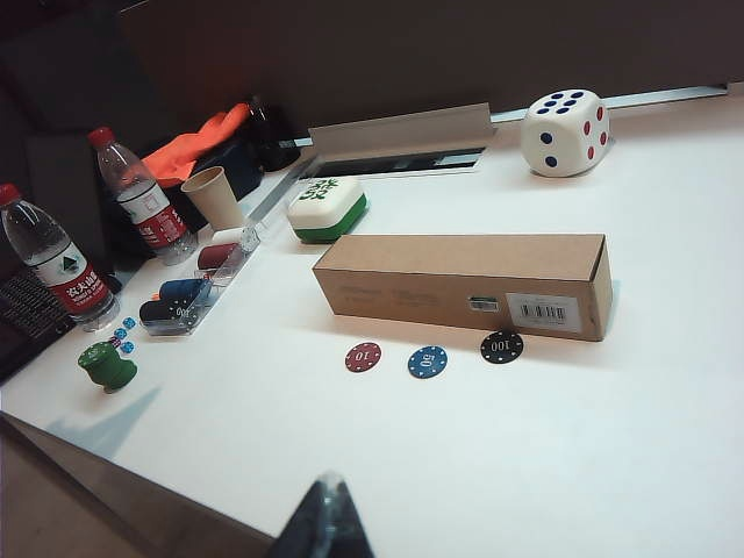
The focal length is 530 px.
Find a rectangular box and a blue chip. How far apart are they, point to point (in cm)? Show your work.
Rectangular box: pixel (528, 284), depth ~ 44.6 cm
Blue chip: pixel (427, 360), depth ~ 50.1 cm
Offset in the image plane ~ 10.9 cm
Depth offset = 50.1 - 44.6 = 5.5 cm
Straight-line distance = sqrt(offset in the image plane**2 + depth offset**2) = sqrt(10.9**2 + 5.5**2) = 12.2 cm
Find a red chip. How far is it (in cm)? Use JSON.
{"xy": [363, 357], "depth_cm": 53.7}
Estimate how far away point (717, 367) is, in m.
0.393
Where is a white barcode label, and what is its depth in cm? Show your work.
Pixel: (533, 310)
Opposite edges: (509, 309), (579, 315)
Apparent span = sqrt((579 - 509)**2 + (315 - 309)**2) = 70 px
Real span ~ 5.9 cm
Distance from the camera = focal length * real span / apparent span = 530 * 5.9 / 70 = 44.7 cm
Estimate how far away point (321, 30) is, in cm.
88.4
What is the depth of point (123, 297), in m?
0.842
